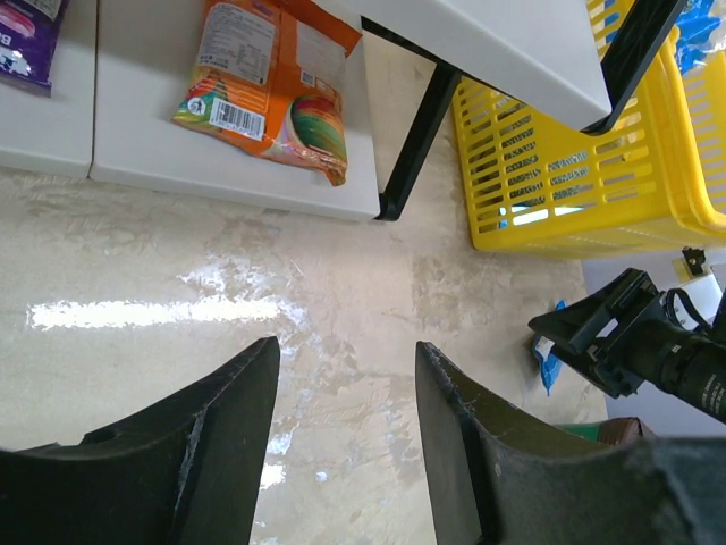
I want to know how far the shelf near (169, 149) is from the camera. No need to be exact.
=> The estimated depth of the shelf near (169, 149) from the camera is 295 mm.
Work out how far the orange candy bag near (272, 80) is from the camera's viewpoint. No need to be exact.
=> From the lens, the orange candy bag near (272, 80) is about 317 mm away.
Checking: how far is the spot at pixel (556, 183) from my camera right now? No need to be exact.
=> Relative to the camera, the spot at pixel (556, 183) sits at a depth of 432 mm.
